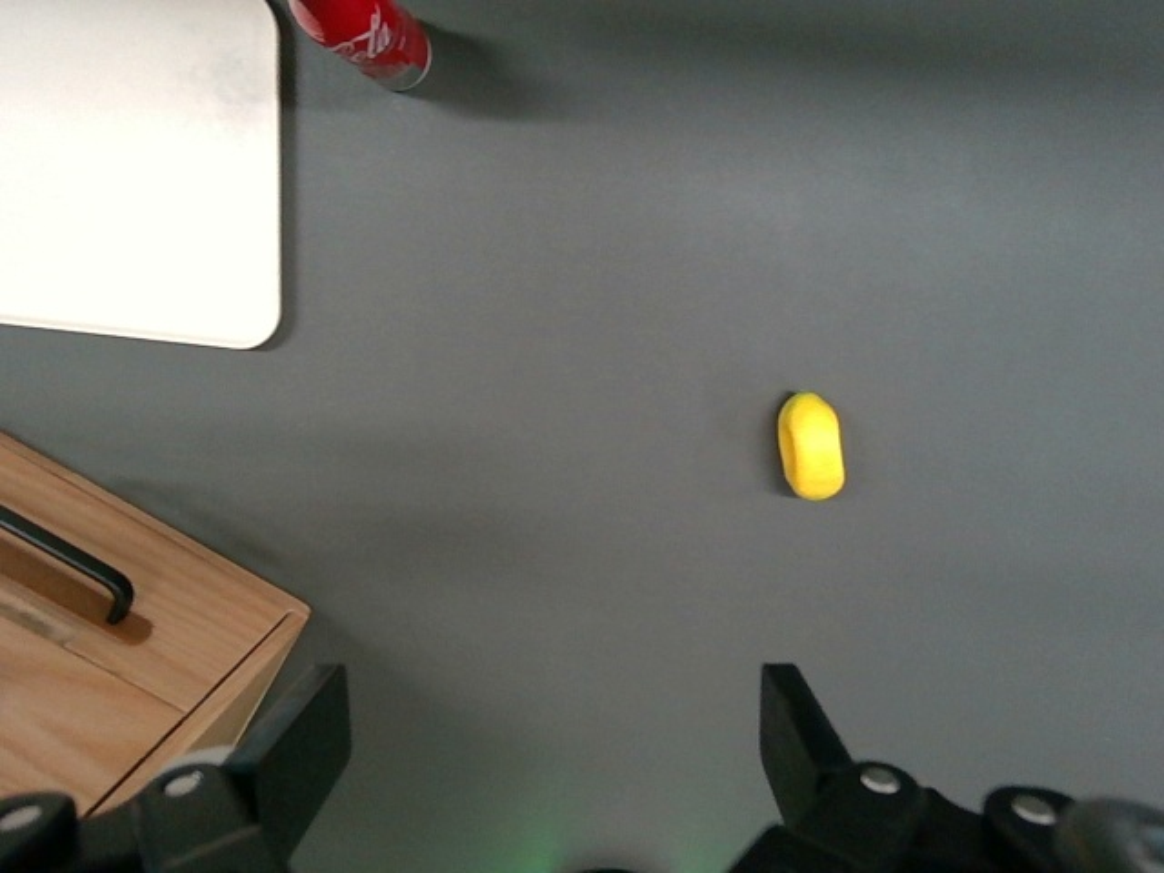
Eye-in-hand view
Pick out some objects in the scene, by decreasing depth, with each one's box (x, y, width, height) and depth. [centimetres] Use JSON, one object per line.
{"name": "white rectangular board", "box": [0, 0, 280, 347], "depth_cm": 53.0}
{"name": "yellow object", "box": [777, 393, 69, 107], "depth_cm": 52.1}
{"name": "wooden drawer box", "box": [0, 435, 309, 378], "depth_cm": 43.5}

